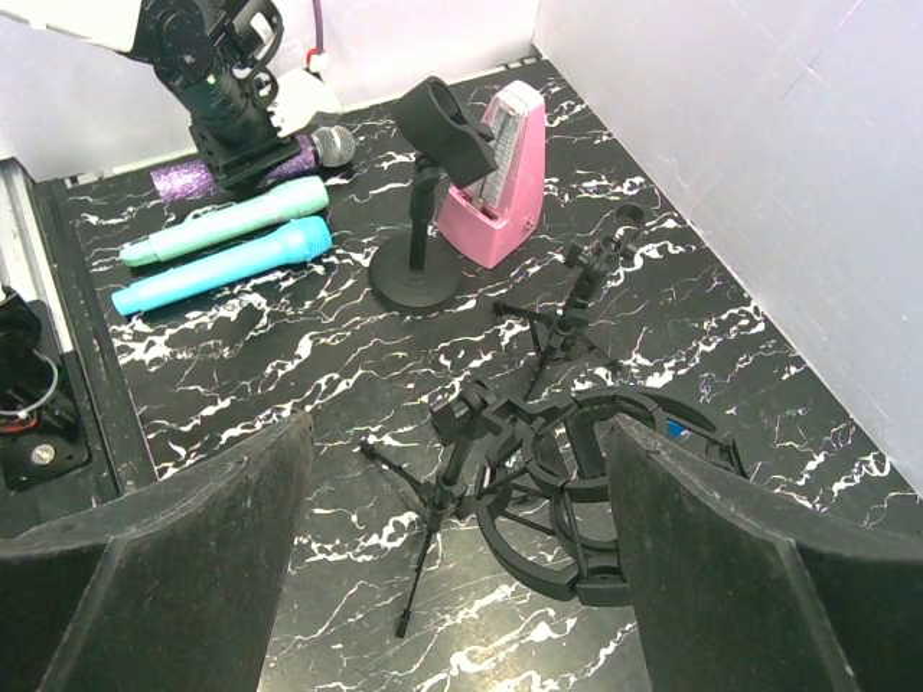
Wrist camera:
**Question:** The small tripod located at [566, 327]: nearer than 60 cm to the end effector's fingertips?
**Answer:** yes

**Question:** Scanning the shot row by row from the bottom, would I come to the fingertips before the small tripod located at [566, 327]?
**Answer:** yes

